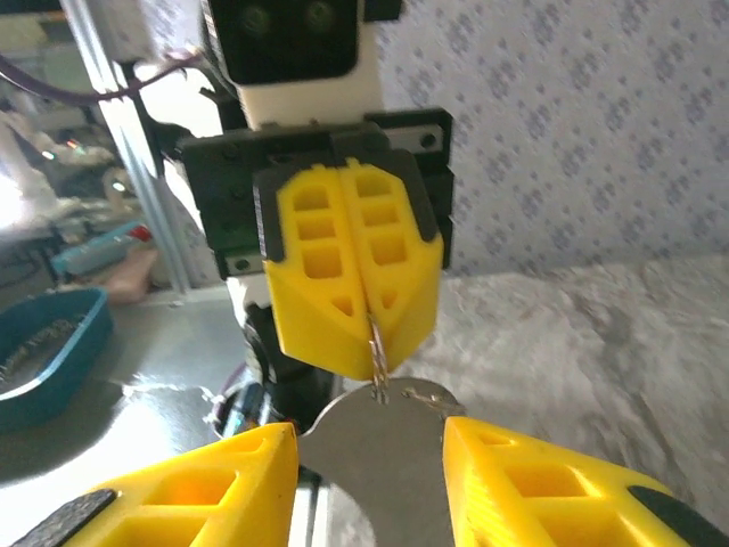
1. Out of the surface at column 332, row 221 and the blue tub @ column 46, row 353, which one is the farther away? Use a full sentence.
Ranking the surface at column 332, row 221 and the blue tub @ column 46, row 353 by depth, the farther comes out as the blue tub @ column 46, row 353.
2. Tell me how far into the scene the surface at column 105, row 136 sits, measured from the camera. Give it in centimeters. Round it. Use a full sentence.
The camera sees the surface at column 105, row 136 at a depth of 108 centimeters.
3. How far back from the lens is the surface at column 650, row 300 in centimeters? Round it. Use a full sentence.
Seen from the camera, the surface at column 650, row 300 lies at a depth of 62 centimeters.
